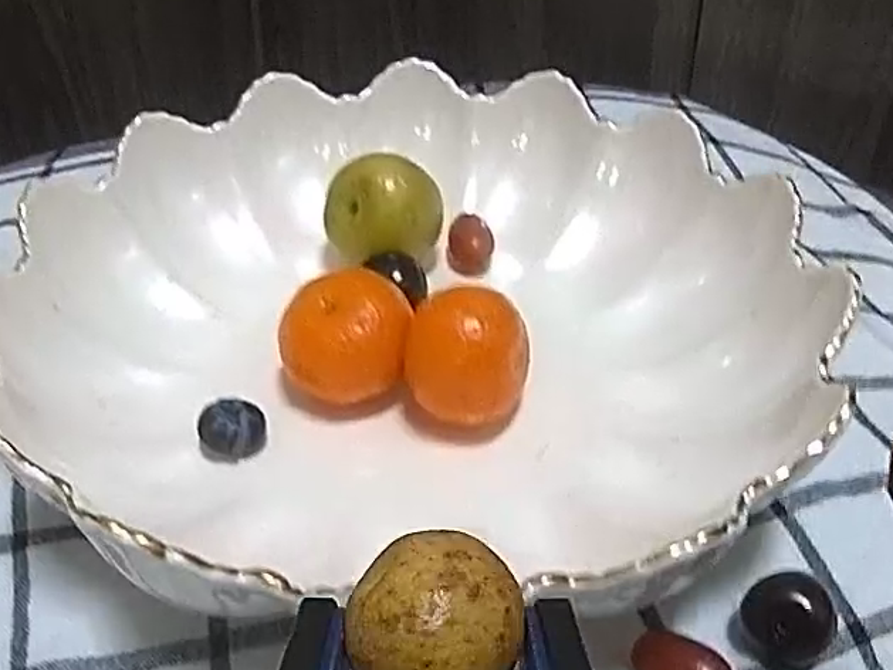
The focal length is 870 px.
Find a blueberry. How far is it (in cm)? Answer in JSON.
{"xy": [233, 426], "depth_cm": 27.1}
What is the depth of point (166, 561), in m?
0.172
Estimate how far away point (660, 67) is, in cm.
57.1
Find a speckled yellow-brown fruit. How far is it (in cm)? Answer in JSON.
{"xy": [430, 625], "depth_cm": 10.9}
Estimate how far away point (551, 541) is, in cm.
25.5
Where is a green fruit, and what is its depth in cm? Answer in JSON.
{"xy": [384, 202], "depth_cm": 32.8}
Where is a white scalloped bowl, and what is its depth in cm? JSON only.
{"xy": [667, 291], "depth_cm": 32.9}
